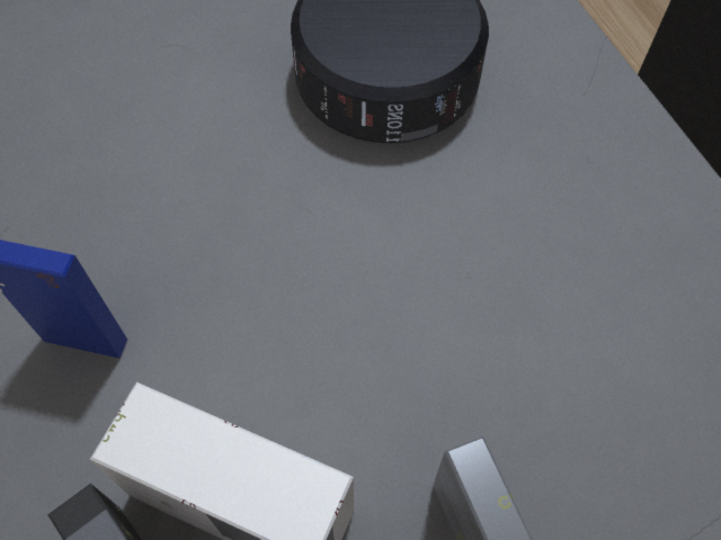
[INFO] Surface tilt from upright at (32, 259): 90 deg
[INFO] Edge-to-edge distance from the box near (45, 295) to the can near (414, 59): 12.5 centimeters
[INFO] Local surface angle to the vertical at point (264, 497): 90 deg
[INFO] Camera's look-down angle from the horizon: 61 deg
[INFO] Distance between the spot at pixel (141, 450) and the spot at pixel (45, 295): 6.4 centimeters
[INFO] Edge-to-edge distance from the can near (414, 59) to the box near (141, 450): 14.5 centimeters
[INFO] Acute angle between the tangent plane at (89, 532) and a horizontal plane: 0 deg
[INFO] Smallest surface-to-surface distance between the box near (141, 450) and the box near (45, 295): 3.4 centimeters
